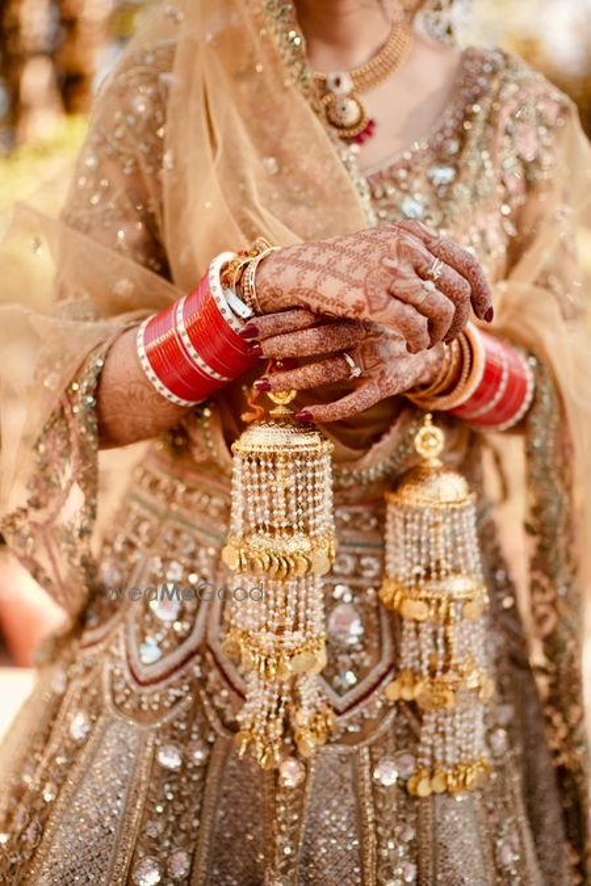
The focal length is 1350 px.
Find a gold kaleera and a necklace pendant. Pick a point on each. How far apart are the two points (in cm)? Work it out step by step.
Gold kaleera: pixel (437, 617), depth ≈ 104.0 cm
Necklace pendant: pixel (348, 117), depth ≈ 106.9 cm
Difference across the image ≈ 39.7 cm
Depth difference = 106.9 - 104.0 = 2.9 cm
Straight-line distance = √(difference across the image² + depth difference²) = √(39.7² + 2.9²) = 39.8 cm
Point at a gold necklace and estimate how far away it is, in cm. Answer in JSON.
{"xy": [360, 83], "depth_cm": 110.7}
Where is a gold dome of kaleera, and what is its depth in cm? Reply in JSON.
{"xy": [431, 475], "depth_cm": 105.2}
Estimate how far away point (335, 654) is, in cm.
106.5
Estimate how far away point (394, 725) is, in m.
1.063
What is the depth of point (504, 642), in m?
1.181
